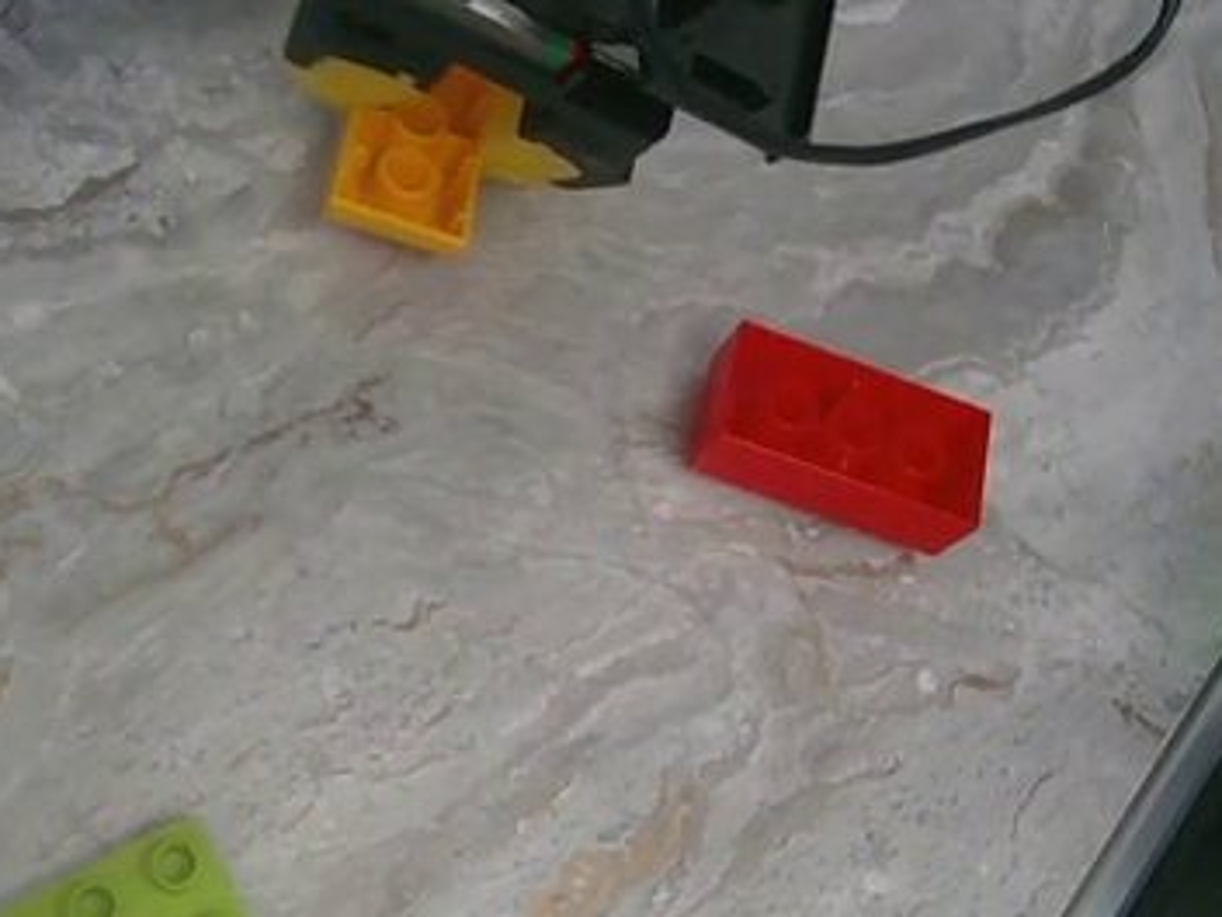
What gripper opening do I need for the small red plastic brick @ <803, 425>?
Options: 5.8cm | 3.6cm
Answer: 3.6cm
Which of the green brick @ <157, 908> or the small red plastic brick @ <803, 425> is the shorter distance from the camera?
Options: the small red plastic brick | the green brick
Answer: the green brick
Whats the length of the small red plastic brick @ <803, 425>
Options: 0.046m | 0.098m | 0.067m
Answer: 0.067m
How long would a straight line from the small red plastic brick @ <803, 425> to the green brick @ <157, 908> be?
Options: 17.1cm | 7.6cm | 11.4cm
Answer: 17.1cm
